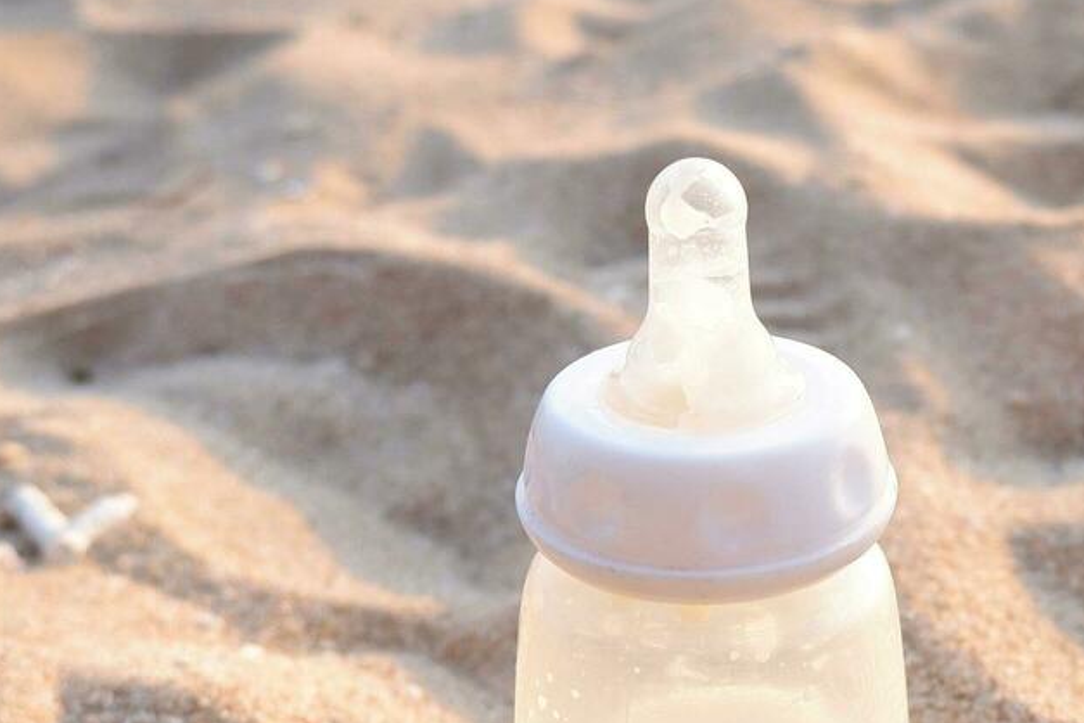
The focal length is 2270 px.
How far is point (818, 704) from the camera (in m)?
0.361
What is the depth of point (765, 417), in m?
0.311
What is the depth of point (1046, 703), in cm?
44.2
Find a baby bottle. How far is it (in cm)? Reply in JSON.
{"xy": [707, 692], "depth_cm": 36.3}
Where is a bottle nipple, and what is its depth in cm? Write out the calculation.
Position in the image: (701, 315)
Edge pixels: (692, 158), (707, 433)
Apparent size = sqrt((707 - 692)**2 + (433 - 158)**2) = 275 px
Actual size ~ 3.8 cm
Depth = focal length * actual size / apparent size = 2270 * 3.8 / 275 = 31.4 cm
